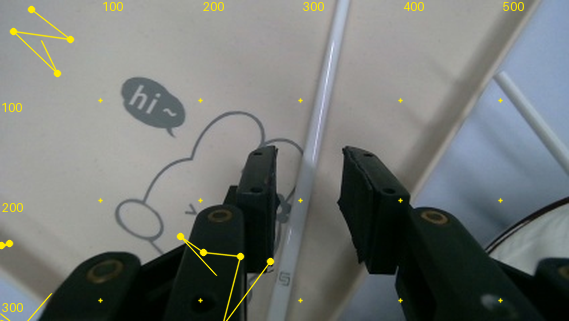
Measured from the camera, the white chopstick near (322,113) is 13 cm away.
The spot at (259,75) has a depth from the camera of 13 cm.
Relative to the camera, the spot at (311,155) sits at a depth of 13 cm.
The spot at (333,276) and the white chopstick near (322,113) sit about 7 cm from each other.
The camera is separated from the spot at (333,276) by 12 cm.
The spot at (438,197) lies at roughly 13 cm from the camera.
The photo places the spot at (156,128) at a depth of 13 cm.
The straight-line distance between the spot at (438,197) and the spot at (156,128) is 13 cm.
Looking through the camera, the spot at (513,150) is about 13 cm away.
